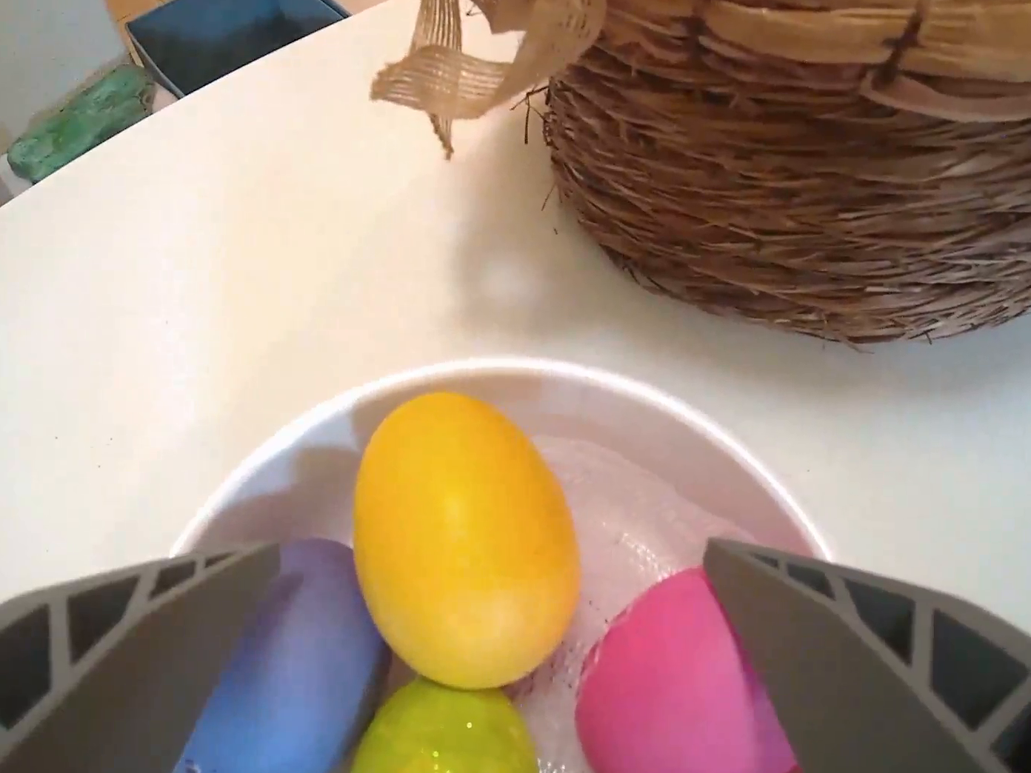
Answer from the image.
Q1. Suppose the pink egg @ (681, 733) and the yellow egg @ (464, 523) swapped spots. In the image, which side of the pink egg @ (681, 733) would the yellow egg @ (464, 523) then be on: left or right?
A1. right

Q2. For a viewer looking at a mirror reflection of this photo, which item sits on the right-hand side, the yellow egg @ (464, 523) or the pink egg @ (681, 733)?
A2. the yellow egg

